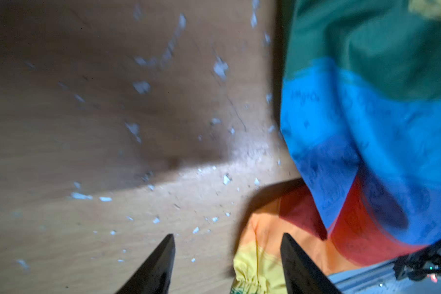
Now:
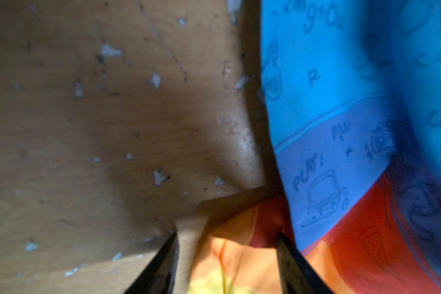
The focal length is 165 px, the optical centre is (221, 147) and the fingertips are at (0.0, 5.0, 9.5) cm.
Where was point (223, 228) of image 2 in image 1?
[259, 211]
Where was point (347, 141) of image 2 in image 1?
[330, 156]
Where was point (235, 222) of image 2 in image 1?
[267, 207]
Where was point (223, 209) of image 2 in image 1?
[258, 199]
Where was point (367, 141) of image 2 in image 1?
[342, 155]
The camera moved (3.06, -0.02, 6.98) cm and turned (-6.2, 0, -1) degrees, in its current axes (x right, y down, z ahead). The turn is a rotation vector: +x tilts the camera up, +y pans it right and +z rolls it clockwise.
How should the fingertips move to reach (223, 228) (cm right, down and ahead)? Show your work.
Same point in image 1: (259, 211)
Lens distortion: small
Without the rotation = (259, 211) rotated by (6.2, 0, 1) degrees = (257, 192)
Shift in y = 192 - 228 = -36 px
Pixels from centre = 192 - 147 = 45 px
Depth = (focal length × move down - pixels from centre × move ahead) / shift = (165 × (-0.02) - 45 × 6.98) / (-36) = (-3.3 - 314.1) / (-36) = -317.4 / (-36) = 8.8 cm
Right of the camera ≈ 0.1 cm
Down from the camera ≈ 4.1 cm
Offset = (right, down, depth) - fingertips = (0.1, 4.1, 8.8) - (0.0, 5.0, 9.5) = (0.1, -0.9, -0.7) cm
Is that point where the fingertips would close? maybe
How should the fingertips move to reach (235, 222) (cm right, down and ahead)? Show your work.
Same point in image 1: (267, 207)
Lens distortion: small
Without the rotation = (267, 207) rotated by (6.2, 0, 1) degrees = (265, 188)
Shift in y = 188 - 222 = -34 px
Pixels from centre = 188 - 147 = 41 px
Depth = (focal length × move down - pixels from centre × move ahead) / shift = (165 × (-0.02) - 41 × 6.98) / (-34) = (-3.3 - 286.18) / (-34) = -289.48 / (-34) = 8.5 cm
Right of the camera ≈ 0.7 cm
Down from the camera ≈ 3.6 cm
Offset = (right, down, depth) - fingertips = (0.7, 3.6, 8.5) - (0.0, 5.0, 9.5) = (0.7, -1.4, -1.0) cm
Is that point where the fingertips would close? maybe
